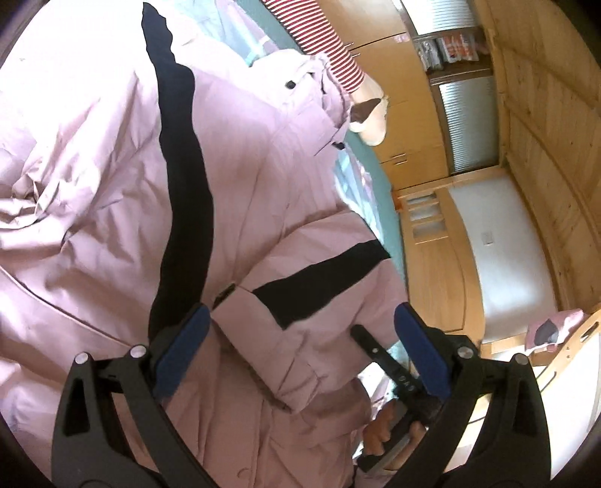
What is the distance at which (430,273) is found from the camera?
1183 millimetres

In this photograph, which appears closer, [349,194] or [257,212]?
[257,212]

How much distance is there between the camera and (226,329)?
17.0 centimetres

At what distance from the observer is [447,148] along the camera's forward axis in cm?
120.8

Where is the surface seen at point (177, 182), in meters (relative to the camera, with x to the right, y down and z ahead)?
(-0.109, -0.051, 0.180)

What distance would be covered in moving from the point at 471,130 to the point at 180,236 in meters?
1.660

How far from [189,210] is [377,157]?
1386 mm

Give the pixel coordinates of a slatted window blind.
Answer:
(469, 124)

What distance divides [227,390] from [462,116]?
161.7 centimetres

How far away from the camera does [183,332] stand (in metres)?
0.080

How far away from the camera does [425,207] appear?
142.3cm

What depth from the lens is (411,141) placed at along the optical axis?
1.208 meters

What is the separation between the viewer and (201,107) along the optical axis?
7.96 inches

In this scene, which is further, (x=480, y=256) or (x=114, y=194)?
(x=480, y=256)

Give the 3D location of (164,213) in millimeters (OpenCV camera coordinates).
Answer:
(-108, -20, 160)

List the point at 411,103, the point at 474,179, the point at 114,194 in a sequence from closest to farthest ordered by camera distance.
the point at 114,194
the point at 411,103
the point at 474,179

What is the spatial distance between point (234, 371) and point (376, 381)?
0.534m

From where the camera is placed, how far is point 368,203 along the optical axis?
75.1 cm
